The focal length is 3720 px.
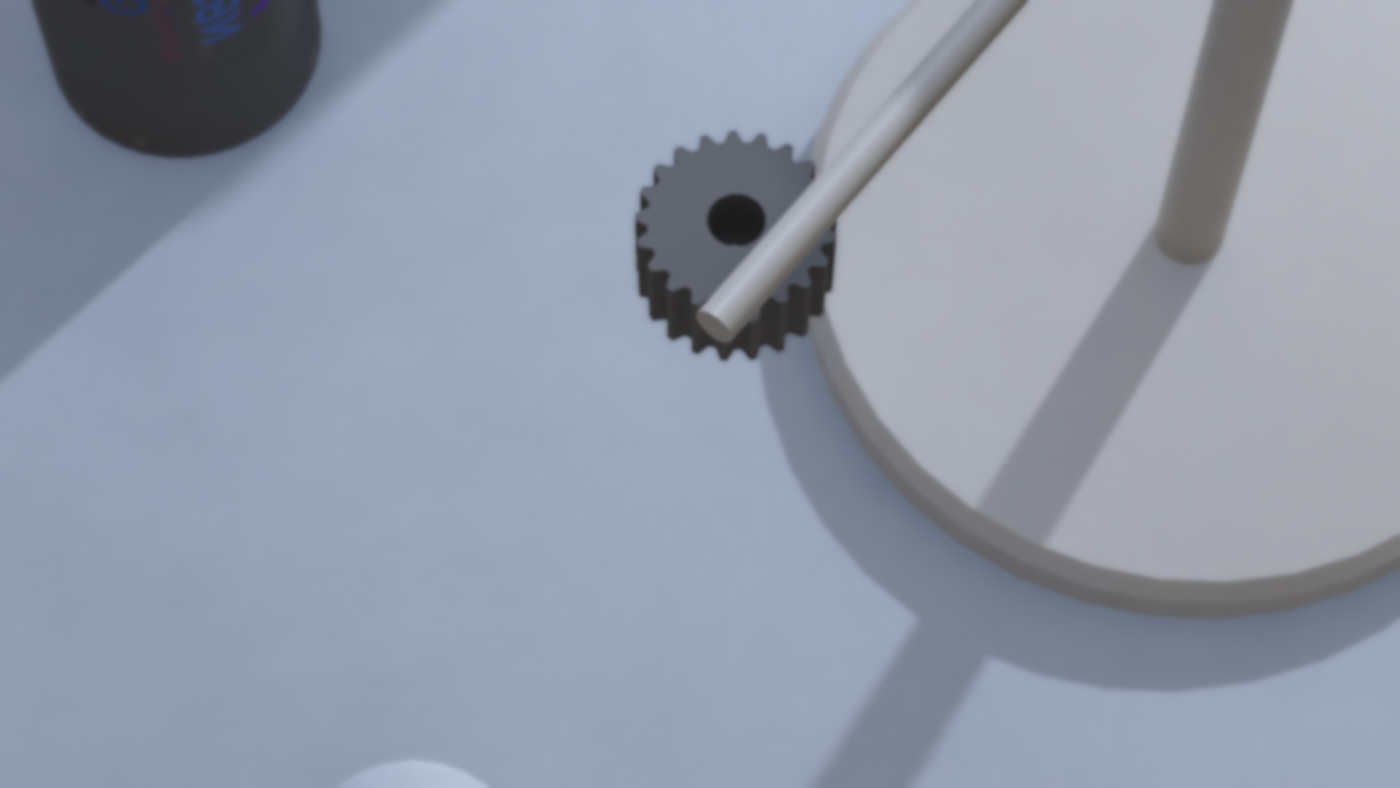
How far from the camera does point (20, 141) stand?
0.724 metres

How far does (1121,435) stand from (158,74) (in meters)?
0.190

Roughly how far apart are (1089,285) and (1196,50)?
0.055 meters

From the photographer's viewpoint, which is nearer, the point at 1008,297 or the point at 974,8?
the point at 974,8

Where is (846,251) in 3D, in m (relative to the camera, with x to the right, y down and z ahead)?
(0.028, -0.027, 0.699)

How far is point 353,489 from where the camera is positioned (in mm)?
694

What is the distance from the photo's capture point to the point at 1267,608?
2.227 ft

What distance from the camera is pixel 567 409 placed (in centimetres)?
70.1

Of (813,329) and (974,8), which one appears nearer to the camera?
(974,8)

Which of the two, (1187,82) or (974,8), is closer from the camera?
(974,8)

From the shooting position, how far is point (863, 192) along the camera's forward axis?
70.4 cm

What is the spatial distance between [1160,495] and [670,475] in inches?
3.58

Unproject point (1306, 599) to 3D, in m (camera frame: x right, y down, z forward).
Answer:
(0.111, 0.037, 0.679)

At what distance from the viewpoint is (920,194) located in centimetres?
70.4

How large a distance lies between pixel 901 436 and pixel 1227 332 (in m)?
0.065

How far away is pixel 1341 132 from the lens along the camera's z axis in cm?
71.0

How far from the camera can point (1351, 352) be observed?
27.20 inches

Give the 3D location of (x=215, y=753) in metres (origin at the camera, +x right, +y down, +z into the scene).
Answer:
(-0.087, 0.065, 0.672)

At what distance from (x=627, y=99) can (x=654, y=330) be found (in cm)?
5.0

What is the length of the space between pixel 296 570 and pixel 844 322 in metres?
0.111

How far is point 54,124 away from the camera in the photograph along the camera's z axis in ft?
2.379
